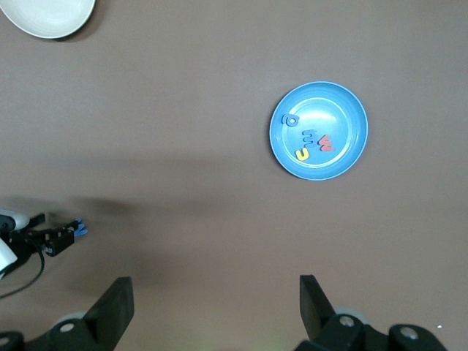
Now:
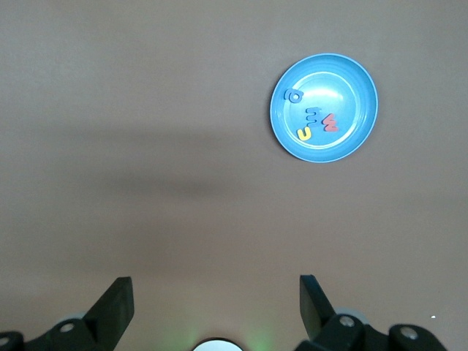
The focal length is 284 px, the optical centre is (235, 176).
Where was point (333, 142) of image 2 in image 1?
[329, 161]
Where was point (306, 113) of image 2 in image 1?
[303, 135]
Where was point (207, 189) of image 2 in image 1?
[213, 210]
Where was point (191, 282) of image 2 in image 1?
[201, 301]
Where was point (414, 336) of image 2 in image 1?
on the gripper
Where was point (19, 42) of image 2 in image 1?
[40, 82]
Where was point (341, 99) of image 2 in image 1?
[334, 121]
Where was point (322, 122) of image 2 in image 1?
[318, 143]
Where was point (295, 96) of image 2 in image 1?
[292, 120]
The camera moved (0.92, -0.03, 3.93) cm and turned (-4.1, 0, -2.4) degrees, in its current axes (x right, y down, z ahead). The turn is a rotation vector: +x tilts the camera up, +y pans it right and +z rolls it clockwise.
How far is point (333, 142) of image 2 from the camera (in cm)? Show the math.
Match in image 1: (329, 161)
Lens distortion: small
With the camera's turn undone = (329, 161) rotated by (4.1, 0, 2.4) degrees = (331, 145)
Shift in y = 145 - 142 = 3 px, too small to triangulate
Estimated depth ≈ 54.6 cm
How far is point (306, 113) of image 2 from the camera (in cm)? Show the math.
Match in image 1: (303, 135)
Lens distortion: small
With the camera's turn undone = (303, 135) rotated by (4.1, 0, 2.4) degrees = (306, 117)
Shift in y = 117 - 113 = 4 px, too small to triangulate
Estimated depth ≈ 53.7 cm
